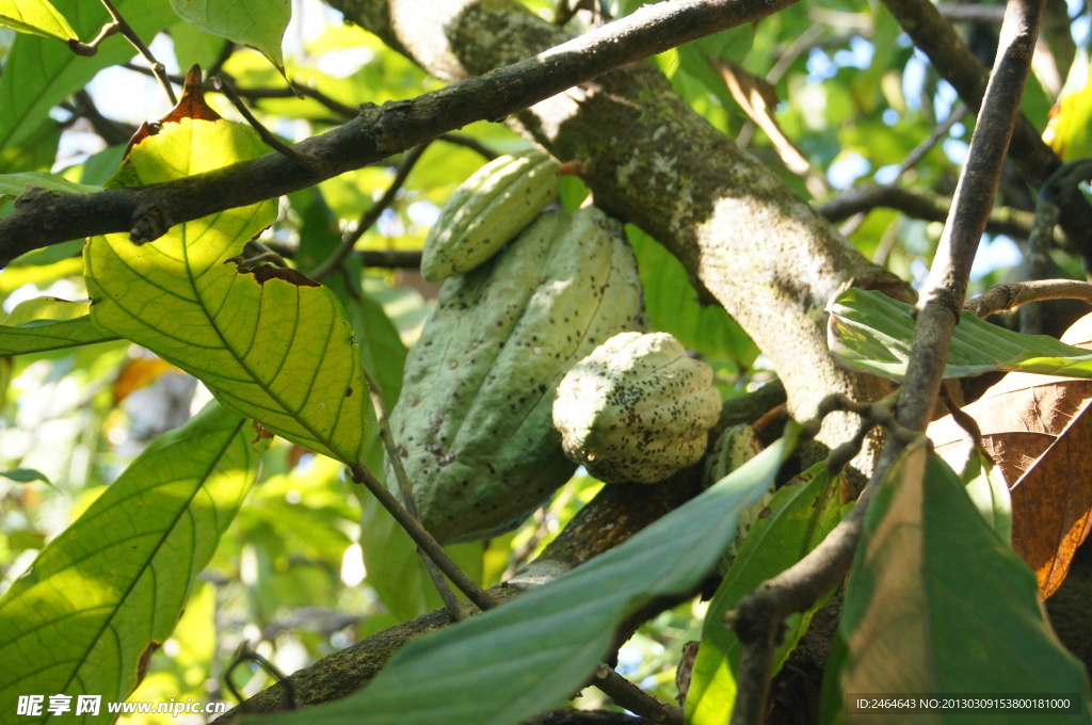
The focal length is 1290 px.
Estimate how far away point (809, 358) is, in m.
0.551
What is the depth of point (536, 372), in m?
0.552
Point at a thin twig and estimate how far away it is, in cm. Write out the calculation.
Pixel: (408, 494)
Edge pixels: (365, 367), (454, 621)
Size in the image = √((454 - 365)² + (621 - 367)²) = 269 px
Physical size ≈ 11.1 cm
Distance = focal length × physical size / size in the image = 1290 × 11.1 / 269 = 53.2 cm
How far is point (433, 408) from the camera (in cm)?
55.9
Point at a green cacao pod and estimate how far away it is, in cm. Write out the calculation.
Pixel: (509, 371)
Edge pixels: (430, 529), (591, 208)
Size in the image = √((591 - 430)² + (529 - 208)²) = 359 px
Physical size ≈ 15.7 cm
Distance = focal length × physical size / size in the image = 1290 × 15.7 / 359 = 56.4 cm
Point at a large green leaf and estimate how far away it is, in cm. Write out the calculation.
Pixel: (387, 369)
Edge pixels: (315, 189), (419, 612)
Size in the image = √((419 - 315)² + (612 - 189)²) = 436 px
Physical size ≈ 25.0 cm
Distance = focal length × physical size / size in the image = 1290 × 25.0 / 436 = 74.0 cm
